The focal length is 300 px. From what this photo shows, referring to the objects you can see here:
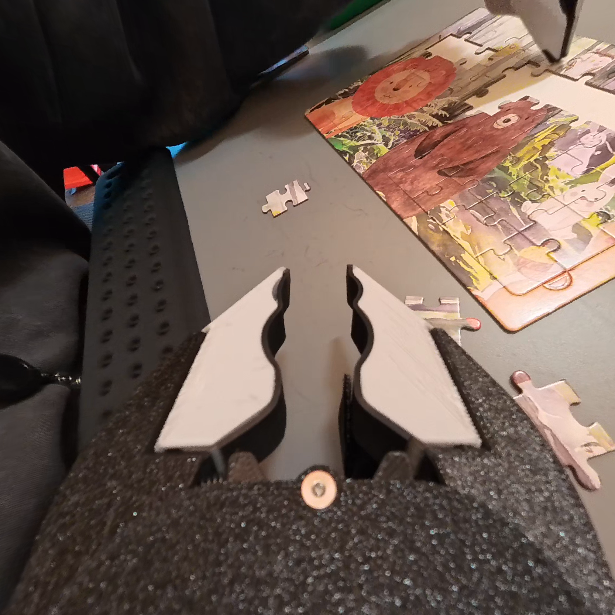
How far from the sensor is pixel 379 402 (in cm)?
7.1

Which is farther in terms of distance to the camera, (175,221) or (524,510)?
(175,221)

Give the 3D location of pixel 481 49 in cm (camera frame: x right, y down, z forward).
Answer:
(16.5, -24.6, 26.6)

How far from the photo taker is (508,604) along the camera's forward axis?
3.9 centimetres

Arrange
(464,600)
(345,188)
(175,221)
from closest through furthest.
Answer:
(464,600)
(345,188)
(175,221)

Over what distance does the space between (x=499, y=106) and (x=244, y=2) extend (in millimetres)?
247

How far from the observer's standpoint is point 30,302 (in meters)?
0.244

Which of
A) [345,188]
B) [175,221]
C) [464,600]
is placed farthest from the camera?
[175,221]

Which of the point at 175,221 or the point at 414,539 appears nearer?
the point at 414,539

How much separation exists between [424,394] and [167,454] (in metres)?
0.059

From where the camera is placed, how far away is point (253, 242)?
25.3 cm

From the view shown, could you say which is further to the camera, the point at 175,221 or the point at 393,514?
the point at 175,221

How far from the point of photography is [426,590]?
4.1 centimetres

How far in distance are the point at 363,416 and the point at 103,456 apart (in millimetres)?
56

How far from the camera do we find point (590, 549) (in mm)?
46

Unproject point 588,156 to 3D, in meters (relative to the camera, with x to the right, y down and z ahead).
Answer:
(0.182, -0.099, 0.180)

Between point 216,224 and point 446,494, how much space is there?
0.913 ft

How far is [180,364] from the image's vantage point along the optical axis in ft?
0.276

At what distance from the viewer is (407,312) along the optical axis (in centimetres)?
10.0

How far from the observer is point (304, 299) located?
20.9 cm

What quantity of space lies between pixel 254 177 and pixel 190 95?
11.9 centimetres

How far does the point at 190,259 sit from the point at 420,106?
9.71 inches

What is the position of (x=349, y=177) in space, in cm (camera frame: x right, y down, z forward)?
(3.6, -11.2, 24.9)
